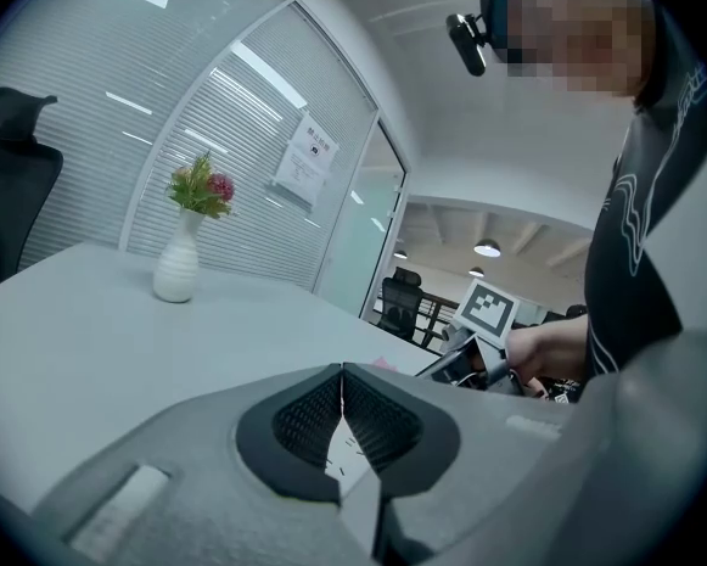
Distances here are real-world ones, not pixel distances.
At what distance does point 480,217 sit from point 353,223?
10.912 feet

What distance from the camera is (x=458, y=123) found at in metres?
2.095

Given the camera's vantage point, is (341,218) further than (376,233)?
No

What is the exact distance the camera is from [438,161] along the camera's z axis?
7.265 ft

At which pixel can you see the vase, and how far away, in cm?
[179, 265], 29.7 cm

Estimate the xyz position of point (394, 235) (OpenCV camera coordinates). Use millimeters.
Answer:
(541, -616, 2316)

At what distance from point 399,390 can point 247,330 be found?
1.215ft

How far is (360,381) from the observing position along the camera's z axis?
0.085 metres

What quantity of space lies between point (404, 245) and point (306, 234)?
4004mm

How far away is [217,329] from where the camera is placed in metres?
0.304

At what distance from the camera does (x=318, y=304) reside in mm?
804

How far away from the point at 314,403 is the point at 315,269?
1.298m

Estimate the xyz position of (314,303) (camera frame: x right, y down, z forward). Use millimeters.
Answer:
(-174, 94, 808)

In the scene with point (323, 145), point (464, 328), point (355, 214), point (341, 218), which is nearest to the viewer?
point (464, 328)

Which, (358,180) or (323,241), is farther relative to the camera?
(358,180)

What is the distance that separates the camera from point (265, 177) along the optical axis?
0.816 m

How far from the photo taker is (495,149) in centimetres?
182.1

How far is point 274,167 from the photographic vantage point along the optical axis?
831mm
